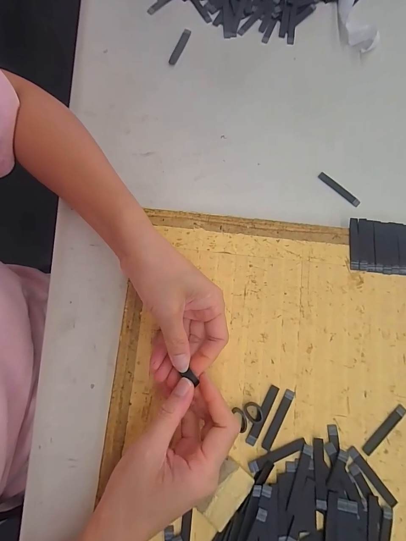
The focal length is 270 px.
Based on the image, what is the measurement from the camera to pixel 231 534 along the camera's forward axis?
0.245m

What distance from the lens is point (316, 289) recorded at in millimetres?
294

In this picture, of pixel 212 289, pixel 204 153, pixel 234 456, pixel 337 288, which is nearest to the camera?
pixel 212 289

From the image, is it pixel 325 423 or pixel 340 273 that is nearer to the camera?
pixel 325 423

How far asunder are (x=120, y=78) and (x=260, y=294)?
0.346m

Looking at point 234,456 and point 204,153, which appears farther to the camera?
point 204,153

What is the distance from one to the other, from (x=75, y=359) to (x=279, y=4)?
551 millimetres

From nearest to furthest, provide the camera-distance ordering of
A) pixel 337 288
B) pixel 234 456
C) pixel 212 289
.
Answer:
pixel 212 289
pixel 234 456
pixel 337 288

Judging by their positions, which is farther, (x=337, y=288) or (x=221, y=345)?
(x=337, y=288)

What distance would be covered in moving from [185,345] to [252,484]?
14.8cm

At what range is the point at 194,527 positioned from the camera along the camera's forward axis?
25.0 centimetres

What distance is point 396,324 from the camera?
28.9 centimetres

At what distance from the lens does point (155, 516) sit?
19.0 cm

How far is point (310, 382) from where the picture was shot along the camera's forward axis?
27.6cm

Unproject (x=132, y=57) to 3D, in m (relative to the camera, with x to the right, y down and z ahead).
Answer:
(-0.098, -0.296, 0.371)

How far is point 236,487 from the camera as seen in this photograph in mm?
251

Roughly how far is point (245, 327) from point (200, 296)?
3.28 inches

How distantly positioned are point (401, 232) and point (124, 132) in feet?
1.181

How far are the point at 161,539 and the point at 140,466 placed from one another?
11.4cm

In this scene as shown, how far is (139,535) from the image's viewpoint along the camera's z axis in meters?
0.189

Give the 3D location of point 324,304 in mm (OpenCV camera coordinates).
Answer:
(133, 37, 291)

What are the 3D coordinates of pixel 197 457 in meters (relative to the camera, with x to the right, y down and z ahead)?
(-0.004, 0.140, 0.199)

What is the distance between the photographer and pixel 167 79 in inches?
14.22
